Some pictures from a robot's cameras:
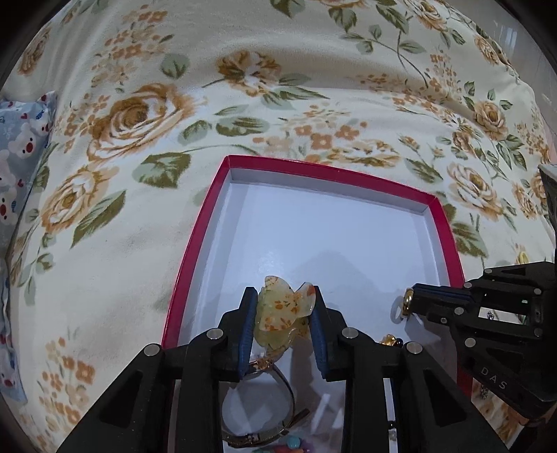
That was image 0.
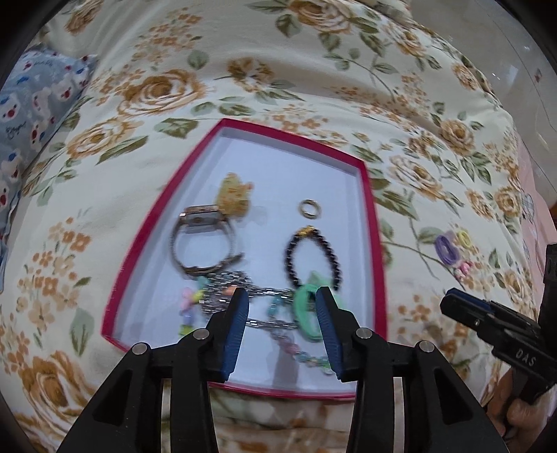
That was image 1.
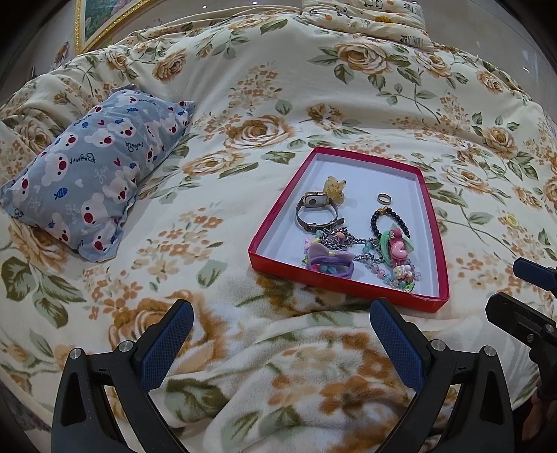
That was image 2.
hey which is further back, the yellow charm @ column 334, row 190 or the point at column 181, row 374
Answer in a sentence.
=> The yellow charm @ column 334, row 190 is the more distant one.
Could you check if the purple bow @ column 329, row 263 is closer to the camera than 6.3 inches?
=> No.
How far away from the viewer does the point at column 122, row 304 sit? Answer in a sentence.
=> I'd estimate 10.0 inches.
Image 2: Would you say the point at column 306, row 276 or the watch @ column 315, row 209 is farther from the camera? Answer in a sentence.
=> The watch @ column 315, row 209 is further.
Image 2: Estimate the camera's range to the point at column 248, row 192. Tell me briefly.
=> Somewhere near 16.1 inches.
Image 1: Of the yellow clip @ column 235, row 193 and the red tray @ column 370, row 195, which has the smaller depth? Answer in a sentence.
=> The closer one is the yellow clip.
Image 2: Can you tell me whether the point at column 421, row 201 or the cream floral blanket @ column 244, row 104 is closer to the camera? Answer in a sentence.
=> Pretty sure it's the point at column 421, row 201.
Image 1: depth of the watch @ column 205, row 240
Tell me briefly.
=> Roughly 8.0 inches.
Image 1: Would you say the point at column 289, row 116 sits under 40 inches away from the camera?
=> Yes.
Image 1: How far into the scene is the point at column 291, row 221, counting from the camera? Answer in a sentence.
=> The depth is 9.6 inches.
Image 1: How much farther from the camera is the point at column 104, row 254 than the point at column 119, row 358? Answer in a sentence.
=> The gap is 2.1 inches.
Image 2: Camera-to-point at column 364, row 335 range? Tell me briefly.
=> 7.1 inches from the camera.
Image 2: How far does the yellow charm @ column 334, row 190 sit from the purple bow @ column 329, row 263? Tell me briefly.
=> Around 5.3 inches, point to point.
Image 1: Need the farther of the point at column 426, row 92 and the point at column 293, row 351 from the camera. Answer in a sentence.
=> The point at column 426, row 92 lies farther out.
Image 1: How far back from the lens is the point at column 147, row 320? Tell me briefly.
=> 5.8 inches.
